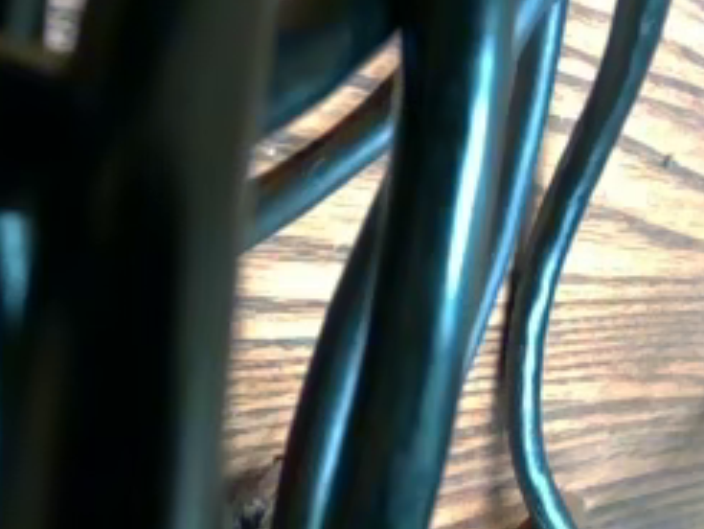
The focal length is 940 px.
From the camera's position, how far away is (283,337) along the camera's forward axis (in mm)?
94

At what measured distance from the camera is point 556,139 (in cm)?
11.6

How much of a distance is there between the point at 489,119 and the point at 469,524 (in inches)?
3.89

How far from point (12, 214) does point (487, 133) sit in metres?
0.026

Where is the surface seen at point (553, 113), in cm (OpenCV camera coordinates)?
(2.4, -1.8, 11.4)

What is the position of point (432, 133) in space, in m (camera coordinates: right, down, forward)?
(0.004, -0.007, 0.051)

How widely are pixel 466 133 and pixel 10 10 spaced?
2.8 cm

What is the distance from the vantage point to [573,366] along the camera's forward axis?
0.142 m

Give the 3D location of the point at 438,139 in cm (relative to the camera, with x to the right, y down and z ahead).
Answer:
(0.5, -0.7, 5.1)

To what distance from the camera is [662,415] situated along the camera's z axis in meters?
0.175

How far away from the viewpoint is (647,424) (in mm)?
171

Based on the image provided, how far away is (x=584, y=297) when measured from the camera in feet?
0.447

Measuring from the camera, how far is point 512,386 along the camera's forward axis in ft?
0.419

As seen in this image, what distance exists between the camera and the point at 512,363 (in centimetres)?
12.6

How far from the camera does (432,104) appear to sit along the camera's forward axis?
0.051 m
